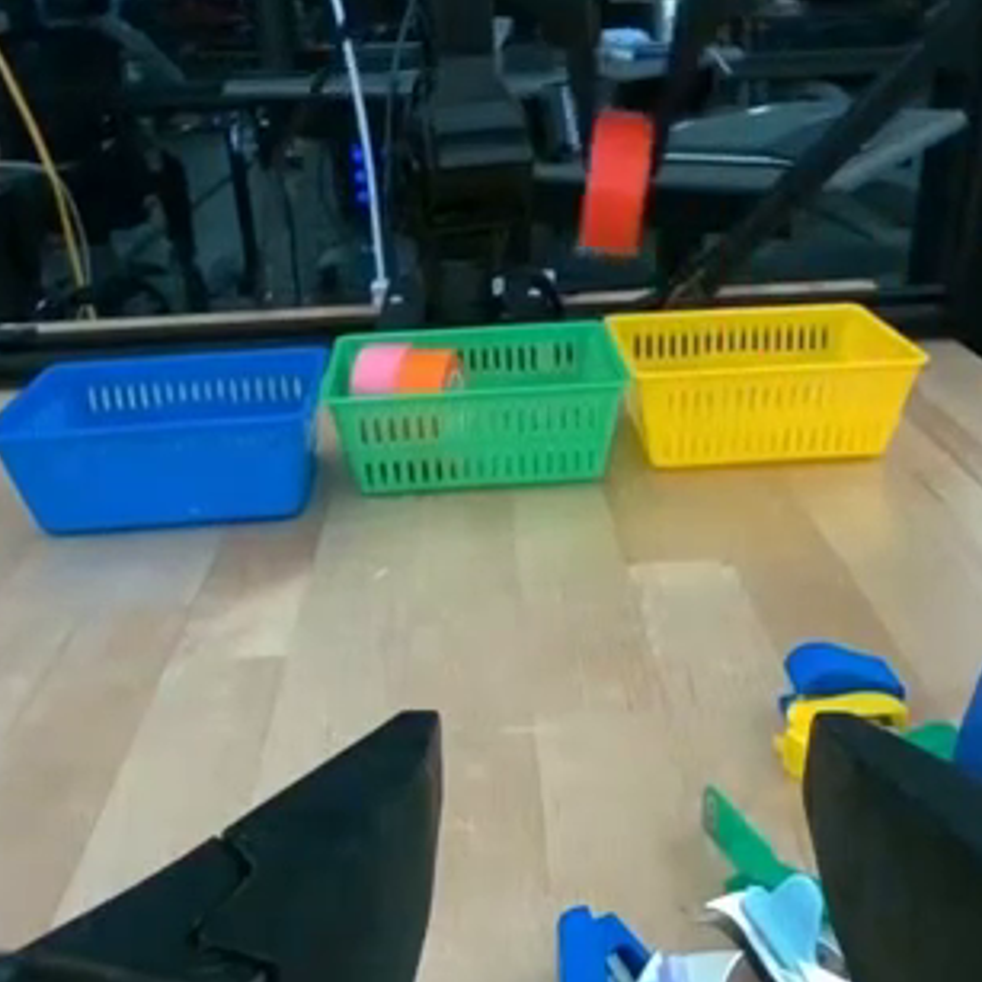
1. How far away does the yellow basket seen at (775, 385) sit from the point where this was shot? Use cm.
Approximately 51.7 cm.
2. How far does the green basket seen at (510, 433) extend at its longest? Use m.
Approximately 0.138 m.
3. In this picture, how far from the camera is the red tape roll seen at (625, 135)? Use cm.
Approximately 44.7 cm.
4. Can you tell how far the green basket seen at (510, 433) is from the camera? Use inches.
Approximately 20.0 in.
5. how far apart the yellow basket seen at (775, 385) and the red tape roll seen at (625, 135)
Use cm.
Approximately 14.4 cm.
